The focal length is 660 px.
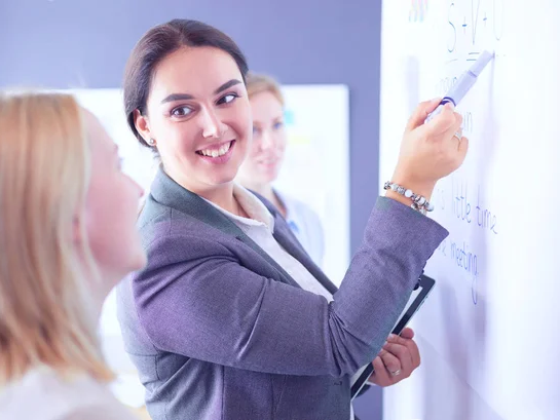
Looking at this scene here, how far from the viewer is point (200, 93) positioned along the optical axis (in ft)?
3.49

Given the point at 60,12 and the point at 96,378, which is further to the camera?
the point at 60,12

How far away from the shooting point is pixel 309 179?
121 inches

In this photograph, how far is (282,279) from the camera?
3.39 feet

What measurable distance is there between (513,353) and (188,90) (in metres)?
0.62

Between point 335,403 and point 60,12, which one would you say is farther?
point 60,12

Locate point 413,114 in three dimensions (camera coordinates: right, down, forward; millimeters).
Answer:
(203, -145, 1006)

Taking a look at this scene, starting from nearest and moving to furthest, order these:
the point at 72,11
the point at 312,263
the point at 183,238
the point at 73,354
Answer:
the point at 73,354, the point at 183,238, the point at 312,263, the point at 72,11

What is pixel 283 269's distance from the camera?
3.51 feet

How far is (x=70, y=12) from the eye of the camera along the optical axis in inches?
119

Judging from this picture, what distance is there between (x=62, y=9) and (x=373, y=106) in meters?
1.50

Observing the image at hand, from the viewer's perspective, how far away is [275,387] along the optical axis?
39.4 inches

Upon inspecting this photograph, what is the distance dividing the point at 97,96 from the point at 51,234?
8.24 feet

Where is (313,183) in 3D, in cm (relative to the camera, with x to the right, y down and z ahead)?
(16, -12, 307)

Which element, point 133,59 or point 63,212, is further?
point 133,59

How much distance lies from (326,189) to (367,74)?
0.55 meters

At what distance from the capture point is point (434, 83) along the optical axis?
4.07 feet

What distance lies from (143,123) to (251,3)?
2.02 metres

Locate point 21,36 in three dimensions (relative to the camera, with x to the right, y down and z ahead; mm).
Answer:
(-1197, -802, 3041)

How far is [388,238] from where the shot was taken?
0.91m

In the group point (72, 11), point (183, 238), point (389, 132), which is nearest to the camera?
point (183, 238)

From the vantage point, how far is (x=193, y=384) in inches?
40.0

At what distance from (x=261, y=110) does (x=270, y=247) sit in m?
1.05
